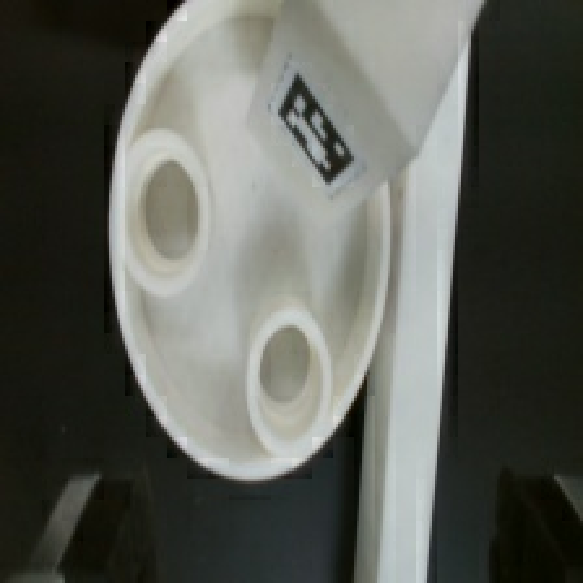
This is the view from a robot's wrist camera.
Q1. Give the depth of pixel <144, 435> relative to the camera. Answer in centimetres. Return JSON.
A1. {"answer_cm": 17.8}

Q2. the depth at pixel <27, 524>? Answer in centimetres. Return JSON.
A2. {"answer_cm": 17.4}

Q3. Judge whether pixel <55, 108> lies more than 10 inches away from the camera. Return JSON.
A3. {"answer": false}

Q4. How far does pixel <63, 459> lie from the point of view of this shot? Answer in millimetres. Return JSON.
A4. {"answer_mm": 174}

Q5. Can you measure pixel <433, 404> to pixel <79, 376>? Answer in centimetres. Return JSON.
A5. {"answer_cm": 14.5}

